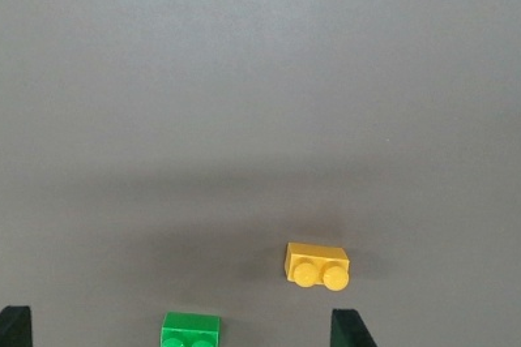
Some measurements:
distance from the green two-stud brick at <189, 334> to the yellow block at <311, 265>?
Options: 5.2 centimetres | 8.9 centimetres | 15.4 centimetres | 26.6 centimetres
-> 15.4 centimetres
What would the yellow block at <311, 265> measure tip to tip?
Options: 10.1 centimetres | 6.8 centimetres | 4.5 centimetres
-> 6.8 centimetres
